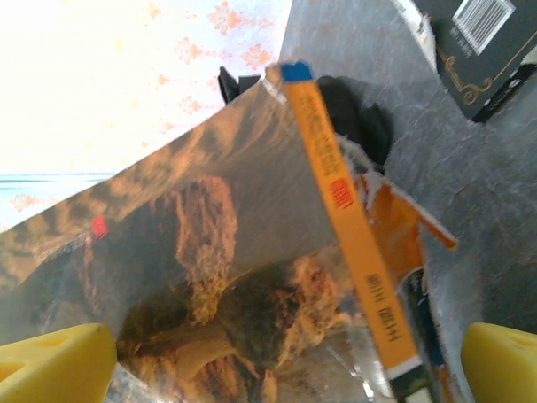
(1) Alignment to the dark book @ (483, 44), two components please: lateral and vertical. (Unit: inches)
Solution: 3.8 inches to the right and 2.8 inches up to line up with the dark book @ (483, 44).
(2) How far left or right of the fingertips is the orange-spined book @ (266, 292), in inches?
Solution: I'd say 0.2 inches to the left.
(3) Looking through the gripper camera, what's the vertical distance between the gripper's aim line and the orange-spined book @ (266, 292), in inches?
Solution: Approximately 0.7 inches up.
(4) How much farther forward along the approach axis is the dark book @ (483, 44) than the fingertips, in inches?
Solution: Something like 4.6 inches.
